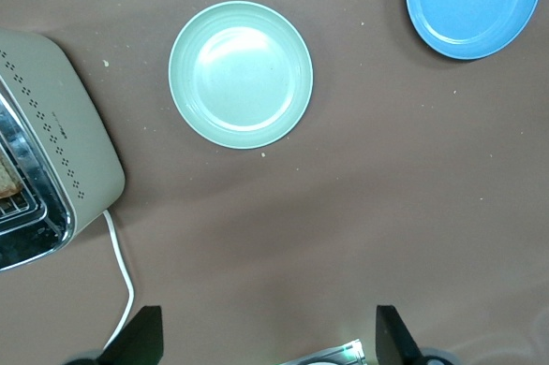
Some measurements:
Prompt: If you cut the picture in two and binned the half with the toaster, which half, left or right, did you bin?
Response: Left.

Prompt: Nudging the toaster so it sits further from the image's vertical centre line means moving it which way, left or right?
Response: Left.

